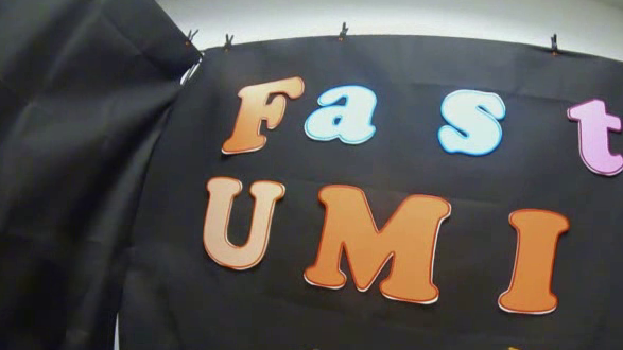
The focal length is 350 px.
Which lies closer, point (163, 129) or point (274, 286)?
point (274, 286)

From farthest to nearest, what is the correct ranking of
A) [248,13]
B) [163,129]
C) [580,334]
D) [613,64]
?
1. [248,13]
2. [163,129]
3. [613,64]
4. [580,334]

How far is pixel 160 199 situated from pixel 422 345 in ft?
3.327

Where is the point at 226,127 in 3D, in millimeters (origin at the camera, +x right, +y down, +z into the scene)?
(-313, -195, 1227)

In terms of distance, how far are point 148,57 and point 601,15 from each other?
2.454m

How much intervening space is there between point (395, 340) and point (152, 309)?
83.8cm

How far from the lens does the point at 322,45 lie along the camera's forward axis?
1.272 metres

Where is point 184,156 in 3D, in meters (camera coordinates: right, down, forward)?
(-0.480, -0.088, 1.241)

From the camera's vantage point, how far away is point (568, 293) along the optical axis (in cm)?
57.1

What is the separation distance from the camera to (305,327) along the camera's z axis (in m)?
0.795

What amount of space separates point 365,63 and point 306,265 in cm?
76.4

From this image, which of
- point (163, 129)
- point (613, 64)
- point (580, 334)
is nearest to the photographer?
point (580, 334)

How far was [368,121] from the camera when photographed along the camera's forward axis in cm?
97.4

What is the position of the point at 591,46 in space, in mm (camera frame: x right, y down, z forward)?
(1401, -881, 1303)

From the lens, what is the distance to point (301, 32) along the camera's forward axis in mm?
1395

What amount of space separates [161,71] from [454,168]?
129.5 cm

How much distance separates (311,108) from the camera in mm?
1096

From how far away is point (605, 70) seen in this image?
795 mm

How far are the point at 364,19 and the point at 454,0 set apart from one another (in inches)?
21.29

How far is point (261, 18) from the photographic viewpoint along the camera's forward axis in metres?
2.018

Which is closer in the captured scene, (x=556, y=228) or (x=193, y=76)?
(x=556, y=228)

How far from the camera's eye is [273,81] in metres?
1.250

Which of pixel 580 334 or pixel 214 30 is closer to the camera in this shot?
pixel 580 334
